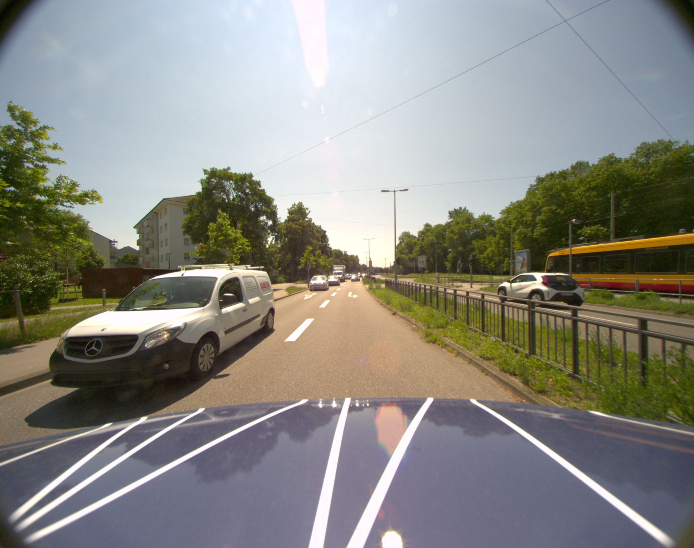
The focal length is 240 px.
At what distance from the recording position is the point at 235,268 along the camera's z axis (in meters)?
25.3

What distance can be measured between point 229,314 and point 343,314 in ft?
18.7

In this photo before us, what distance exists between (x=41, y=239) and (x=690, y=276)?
26010 mm

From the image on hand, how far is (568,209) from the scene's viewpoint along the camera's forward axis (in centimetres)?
4979

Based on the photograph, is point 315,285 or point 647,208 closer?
point 315,285

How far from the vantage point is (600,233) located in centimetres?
4391

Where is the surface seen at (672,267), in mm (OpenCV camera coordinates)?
(20016, -537, 15059)

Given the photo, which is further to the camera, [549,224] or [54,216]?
[549,224]

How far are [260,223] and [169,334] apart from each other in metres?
28.9

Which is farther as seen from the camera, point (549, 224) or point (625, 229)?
point (549, 224)

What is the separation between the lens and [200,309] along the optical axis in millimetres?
4427

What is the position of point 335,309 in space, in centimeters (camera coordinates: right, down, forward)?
(-60, 154, 1160)

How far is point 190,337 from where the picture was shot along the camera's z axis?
3.55 metres

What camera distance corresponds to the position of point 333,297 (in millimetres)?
17331

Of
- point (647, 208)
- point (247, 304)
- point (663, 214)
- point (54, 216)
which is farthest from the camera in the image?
point (647, 208)

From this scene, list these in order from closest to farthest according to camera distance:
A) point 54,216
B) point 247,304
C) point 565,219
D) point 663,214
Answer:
point 247,304
point 54,216
point 663,214
point 565,219

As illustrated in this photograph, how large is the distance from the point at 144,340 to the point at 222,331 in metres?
1.23

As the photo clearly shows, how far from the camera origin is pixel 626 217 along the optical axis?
4339 centimetres

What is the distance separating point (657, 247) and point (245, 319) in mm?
21797

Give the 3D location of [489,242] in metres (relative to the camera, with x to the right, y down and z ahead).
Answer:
(41.65, -10.00, 72.16)

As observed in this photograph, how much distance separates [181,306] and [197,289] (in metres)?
0.88

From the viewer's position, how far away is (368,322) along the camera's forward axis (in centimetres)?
834

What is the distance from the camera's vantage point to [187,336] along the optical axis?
11.5 feet
